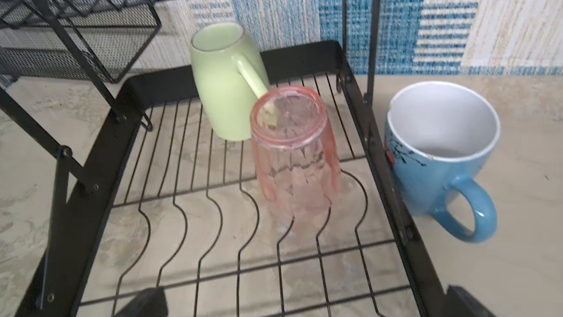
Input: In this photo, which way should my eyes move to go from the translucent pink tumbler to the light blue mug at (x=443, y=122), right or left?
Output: Right
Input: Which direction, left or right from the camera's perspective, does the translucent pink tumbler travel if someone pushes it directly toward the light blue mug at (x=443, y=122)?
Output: Right
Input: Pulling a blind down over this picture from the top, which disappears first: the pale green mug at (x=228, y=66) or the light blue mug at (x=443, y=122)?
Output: The pale green mug
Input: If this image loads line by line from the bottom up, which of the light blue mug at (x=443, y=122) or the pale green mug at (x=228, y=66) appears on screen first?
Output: The light blue mug
